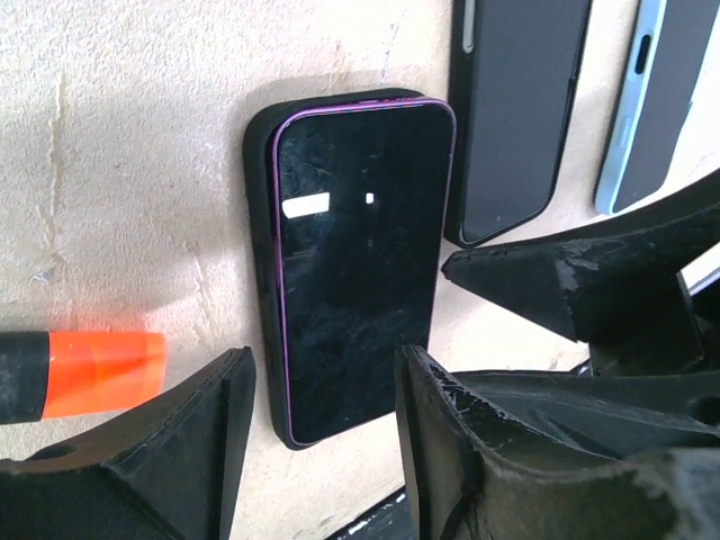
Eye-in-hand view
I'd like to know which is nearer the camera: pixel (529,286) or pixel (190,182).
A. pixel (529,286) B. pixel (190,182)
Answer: B
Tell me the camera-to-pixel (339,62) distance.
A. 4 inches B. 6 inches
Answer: B
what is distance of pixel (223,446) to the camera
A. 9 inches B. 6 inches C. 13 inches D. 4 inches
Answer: D
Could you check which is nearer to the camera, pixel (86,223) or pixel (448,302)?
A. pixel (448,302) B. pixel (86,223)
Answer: B
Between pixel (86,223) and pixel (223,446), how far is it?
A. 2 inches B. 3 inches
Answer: B
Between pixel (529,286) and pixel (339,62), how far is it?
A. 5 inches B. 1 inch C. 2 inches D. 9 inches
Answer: A
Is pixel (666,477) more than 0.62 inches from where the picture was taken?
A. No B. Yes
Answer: B
